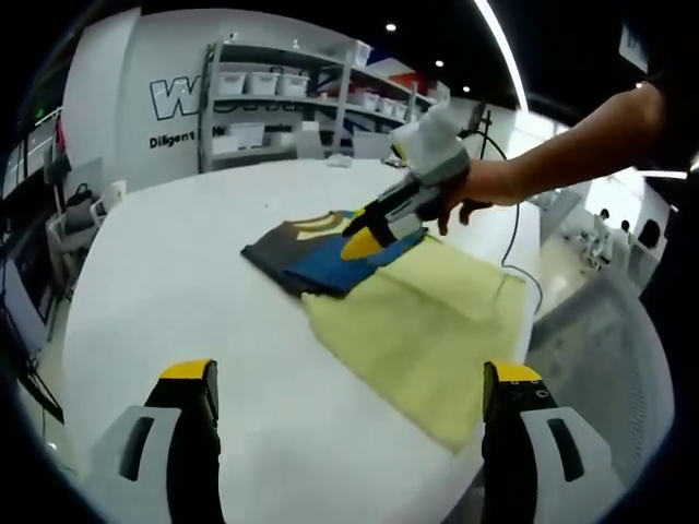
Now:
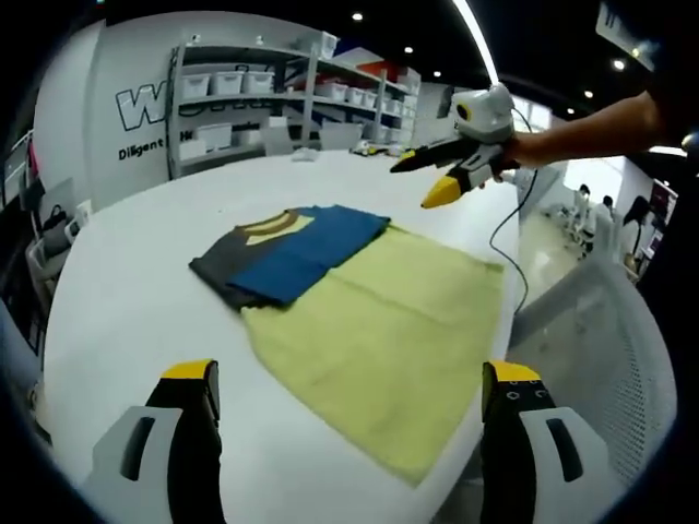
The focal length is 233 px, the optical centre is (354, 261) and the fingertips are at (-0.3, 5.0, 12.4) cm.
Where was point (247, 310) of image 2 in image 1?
[307, 296]
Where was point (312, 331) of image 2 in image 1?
[367, 319]
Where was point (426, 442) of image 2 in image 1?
[465, 419]
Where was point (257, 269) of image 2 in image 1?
[310, 261]
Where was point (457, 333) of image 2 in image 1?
[486, 332]
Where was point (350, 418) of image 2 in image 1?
[403, 396]
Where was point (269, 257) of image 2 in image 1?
[320, 251]
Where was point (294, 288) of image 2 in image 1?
[348, 281]
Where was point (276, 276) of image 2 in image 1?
[330, 269]
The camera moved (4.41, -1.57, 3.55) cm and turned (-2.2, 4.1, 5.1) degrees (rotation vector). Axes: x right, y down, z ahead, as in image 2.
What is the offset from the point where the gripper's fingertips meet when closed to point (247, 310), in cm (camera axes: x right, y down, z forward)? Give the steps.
In image 1: (307, 296)
Lens distortion: too large to triangulate
Depth: about 22.9 cm
Right of the camera: about -11.5 cm
Down from the camera: about 5.3 cm
Offset = (right, down, depth) - fingertips = (-11.5, 5.3, 22.9) - (-0.3, 5.0, 12.4) = (-11.2, 0.3, 10.5) cm
Would the fingertips close on that exact spot? no
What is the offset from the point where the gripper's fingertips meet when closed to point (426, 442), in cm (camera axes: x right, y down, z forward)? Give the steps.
In image 1: (465, 419)
Lens distortion: too large to triangulate
Depth: about 13.9 cm
Right of the camera: about 5.9 cm
Down from the camera: about 14.7 cm
Offset = (right, down, depth) - fingertips = (5.9, 14.7, 13.9) - (-0.3, 5.0, 12.4) = (6.2, 9.7, 1.5) cm
Would the fingertips close on that exact spot? no
